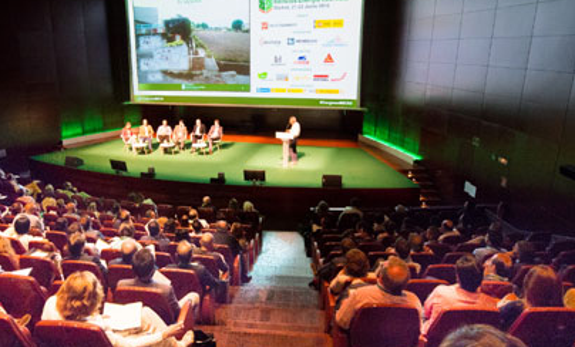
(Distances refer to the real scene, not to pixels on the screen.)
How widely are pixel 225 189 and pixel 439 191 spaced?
4772mm

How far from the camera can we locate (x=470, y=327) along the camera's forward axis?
1.29m

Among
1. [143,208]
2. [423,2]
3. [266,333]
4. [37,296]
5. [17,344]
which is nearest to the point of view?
[17,344]

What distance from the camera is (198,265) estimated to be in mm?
4074

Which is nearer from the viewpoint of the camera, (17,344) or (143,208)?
(17,344)

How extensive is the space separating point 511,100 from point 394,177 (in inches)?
136

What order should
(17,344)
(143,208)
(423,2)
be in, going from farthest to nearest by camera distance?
(423,2), (143,208), (17,344)

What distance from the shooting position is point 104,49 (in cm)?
1539

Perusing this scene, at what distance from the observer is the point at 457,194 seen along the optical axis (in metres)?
9.79

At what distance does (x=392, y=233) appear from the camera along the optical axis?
6.59m

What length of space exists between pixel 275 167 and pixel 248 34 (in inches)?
176

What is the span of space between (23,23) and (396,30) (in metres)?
10.6

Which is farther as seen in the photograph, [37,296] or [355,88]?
[355,88]

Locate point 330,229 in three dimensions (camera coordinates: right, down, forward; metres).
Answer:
(0.66, 0.92, 7.45)

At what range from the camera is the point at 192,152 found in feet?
43.7

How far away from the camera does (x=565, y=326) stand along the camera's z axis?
2.66 m

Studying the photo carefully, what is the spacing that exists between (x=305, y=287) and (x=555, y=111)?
4388mm

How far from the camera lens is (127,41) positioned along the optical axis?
50.9 feet

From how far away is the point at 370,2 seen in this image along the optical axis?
1403cm

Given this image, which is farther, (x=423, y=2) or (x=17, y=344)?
(x=423, y=2)

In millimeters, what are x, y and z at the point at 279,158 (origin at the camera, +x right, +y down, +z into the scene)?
(-288, -403, 12719)

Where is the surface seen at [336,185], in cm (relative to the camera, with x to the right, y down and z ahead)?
(97, 27, 968)

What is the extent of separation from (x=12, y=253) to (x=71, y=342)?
1964 millimetres
